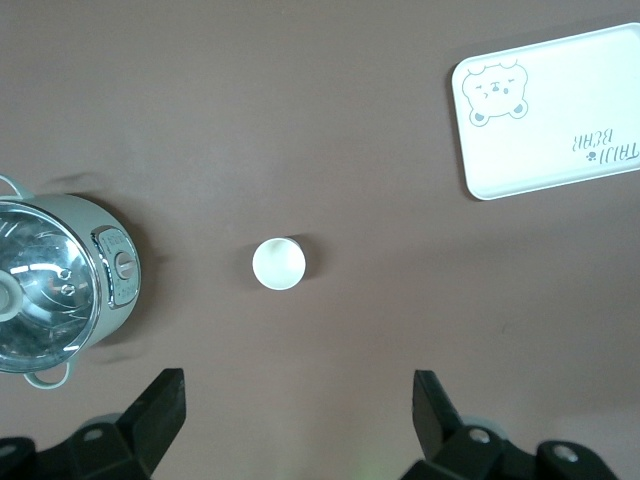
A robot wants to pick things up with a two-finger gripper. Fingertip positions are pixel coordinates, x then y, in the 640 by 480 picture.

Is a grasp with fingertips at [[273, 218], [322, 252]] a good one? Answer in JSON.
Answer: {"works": false, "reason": "slips"}

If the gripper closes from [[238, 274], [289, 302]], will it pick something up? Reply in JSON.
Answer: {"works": false, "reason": "slips"}

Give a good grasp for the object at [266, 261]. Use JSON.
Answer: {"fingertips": [[255, 245], [306, 275]]}

